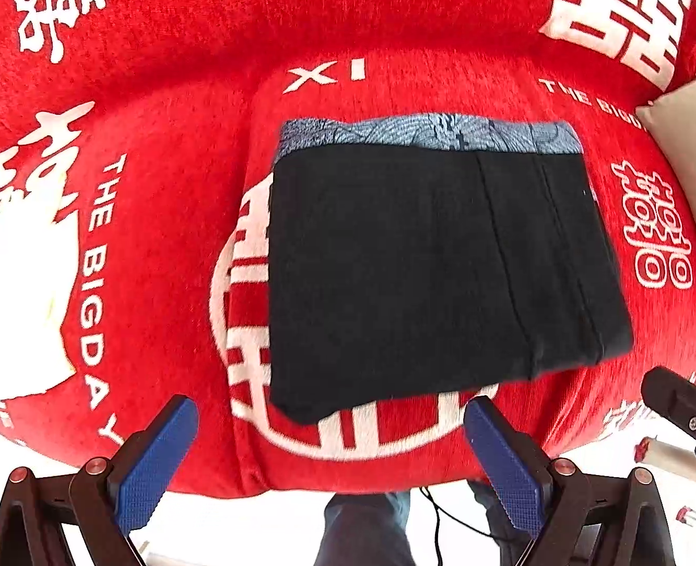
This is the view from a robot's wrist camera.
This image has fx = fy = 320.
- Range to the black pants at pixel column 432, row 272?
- The range from the camera to the black pants at pixel column 432, row 272 is 7.4 inches.
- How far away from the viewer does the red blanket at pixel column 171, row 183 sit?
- The picture puts the red blanket at pixel column 171, row 183 at a depth of 11.5 inches.
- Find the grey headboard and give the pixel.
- The camera can't see the grey headboard from here.
